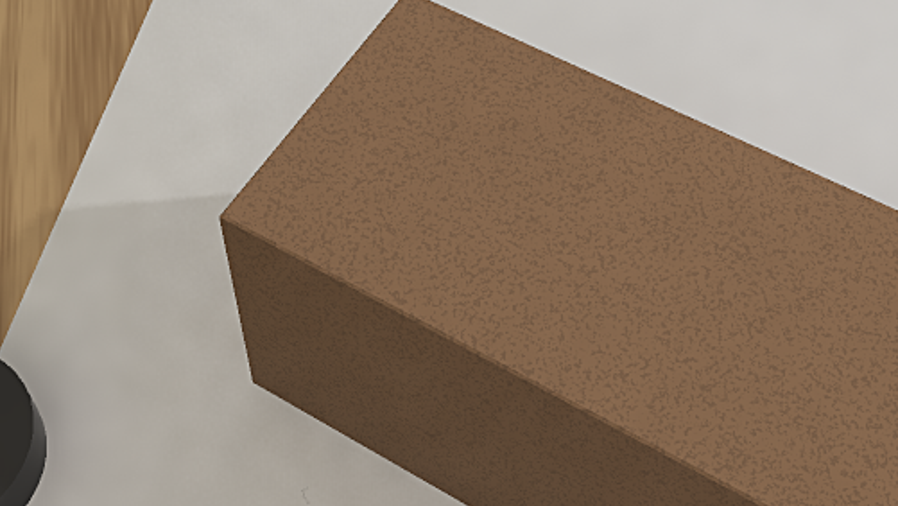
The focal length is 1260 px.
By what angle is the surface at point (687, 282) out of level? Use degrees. 0°
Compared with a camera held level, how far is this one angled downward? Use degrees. 58°
